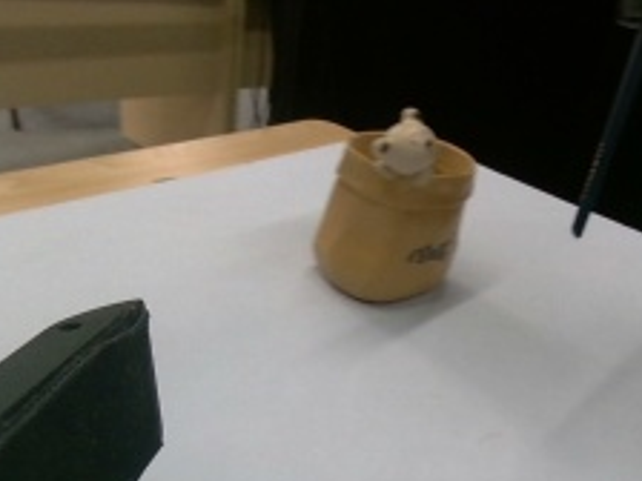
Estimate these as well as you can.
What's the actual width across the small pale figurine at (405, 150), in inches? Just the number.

1.1

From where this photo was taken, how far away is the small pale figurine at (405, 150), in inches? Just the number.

11.8

